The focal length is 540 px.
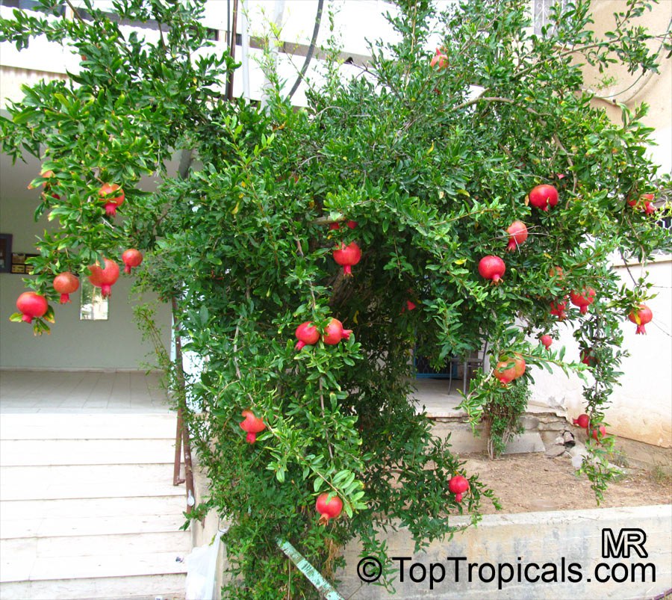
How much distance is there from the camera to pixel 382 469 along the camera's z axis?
2.41 metres

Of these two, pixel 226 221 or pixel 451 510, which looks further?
pixel 451 510

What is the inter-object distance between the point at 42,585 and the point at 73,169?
3148mm

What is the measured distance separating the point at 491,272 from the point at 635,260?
4.39m

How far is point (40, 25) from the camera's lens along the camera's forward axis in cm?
165

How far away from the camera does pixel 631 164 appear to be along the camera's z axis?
161 centimetres

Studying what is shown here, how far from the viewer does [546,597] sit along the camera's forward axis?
10.3 ft

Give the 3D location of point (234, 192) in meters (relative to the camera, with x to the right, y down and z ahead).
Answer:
(-0.26, -0.28, 1.38)

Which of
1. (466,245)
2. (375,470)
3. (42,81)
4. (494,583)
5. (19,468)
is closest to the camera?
(42,81)

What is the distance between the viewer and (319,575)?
6.68 ft

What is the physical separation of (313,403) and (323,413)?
0.10 m

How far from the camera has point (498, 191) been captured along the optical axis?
1.67m

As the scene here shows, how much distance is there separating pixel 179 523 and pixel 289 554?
1.80 m

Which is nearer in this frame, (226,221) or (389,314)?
(226,221)

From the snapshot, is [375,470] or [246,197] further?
[375,470]

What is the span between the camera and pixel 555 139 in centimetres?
178

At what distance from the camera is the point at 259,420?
4.68 feet

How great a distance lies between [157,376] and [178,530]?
4659 millimetres

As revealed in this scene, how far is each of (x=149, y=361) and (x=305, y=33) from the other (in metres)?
5.35

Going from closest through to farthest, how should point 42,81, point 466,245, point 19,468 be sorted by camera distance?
point 42,81 < point 466,245 < point 19,468

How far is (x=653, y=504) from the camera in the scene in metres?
4.26

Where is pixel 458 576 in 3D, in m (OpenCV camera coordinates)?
(0.67, 1.51, 2.93)

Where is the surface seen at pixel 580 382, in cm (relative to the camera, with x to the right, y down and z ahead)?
(270, 91, 592)
